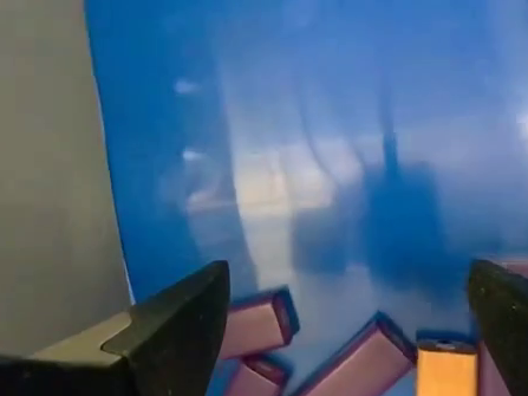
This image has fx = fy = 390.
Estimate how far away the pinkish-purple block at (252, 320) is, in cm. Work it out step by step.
Real size ~ 2.4 cm
Opposite edges: (248, 301), (260, 351)
Apparent size = sqrt((260 - 248)**2 + (351 - 301)**2) = 51 px
Depth = focal length * real size / apparent size = 390 * 2.4 / 51 = 18.4 cm
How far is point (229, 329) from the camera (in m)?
0.18
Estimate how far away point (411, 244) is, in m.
0.18
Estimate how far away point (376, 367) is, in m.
0.17
